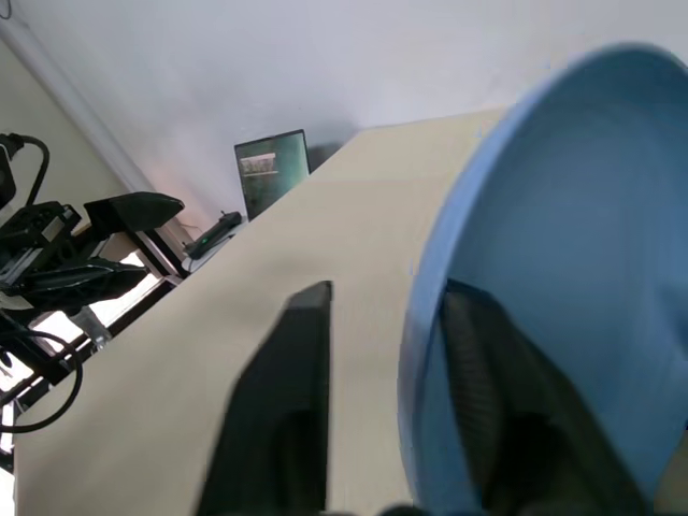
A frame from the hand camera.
Need depth of the point at (496, 85) from the camera. Give it in cm.
58.8 cm
Between the point at (67, 217) and the point at (327, 287), how far is it? Give it in cm.
27.8 cm
How far into the scene is the point at (247, 371), counting from the camera? Give it in cm.
6.8 cm
What depth would a depth sensor at the camera report for the point at (404, 428)? Give it in cm.
9.1 cm
